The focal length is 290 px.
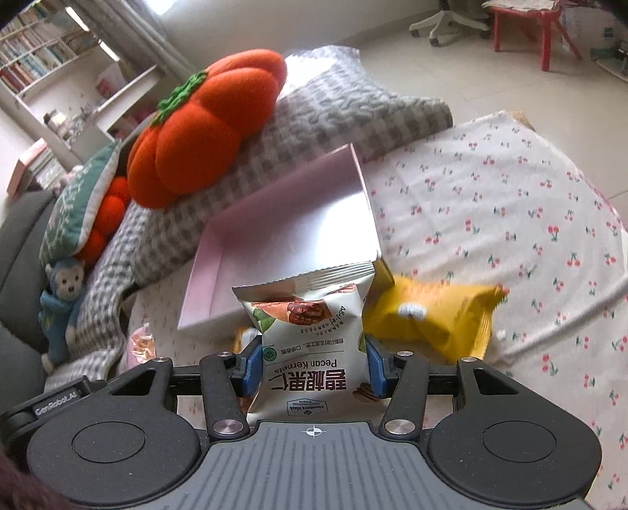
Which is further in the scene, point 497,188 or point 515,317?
point 497,188

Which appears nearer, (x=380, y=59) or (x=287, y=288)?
(x=287, y=288)

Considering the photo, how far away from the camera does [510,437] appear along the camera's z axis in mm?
45

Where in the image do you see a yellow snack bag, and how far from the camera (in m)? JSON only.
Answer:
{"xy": [431, 314], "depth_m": 0.198}

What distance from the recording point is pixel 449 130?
0.342 meters

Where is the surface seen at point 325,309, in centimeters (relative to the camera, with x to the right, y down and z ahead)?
(0.4, 1.6, 12.3)

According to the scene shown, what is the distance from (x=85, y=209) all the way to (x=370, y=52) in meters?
1.761

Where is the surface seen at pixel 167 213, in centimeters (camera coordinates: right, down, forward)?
(-26.7, -10.4, 47.7)

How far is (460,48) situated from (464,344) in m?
1.607

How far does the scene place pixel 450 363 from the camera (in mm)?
186

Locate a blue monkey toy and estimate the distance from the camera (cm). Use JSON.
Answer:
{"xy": [63, 298], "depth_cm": 54.3}

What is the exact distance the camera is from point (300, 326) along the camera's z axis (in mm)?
121

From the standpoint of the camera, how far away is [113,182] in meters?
0.694

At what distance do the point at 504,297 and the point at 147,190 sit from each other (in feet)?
1.655

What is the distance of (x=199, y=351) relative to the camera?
1.206 feet

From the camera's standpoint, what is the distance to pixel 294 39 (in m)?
1.565

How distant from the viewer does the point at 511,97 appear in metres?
0.733

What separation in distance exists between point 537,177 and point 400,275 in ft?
0.656

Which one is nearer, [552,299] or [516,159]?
[552,299]
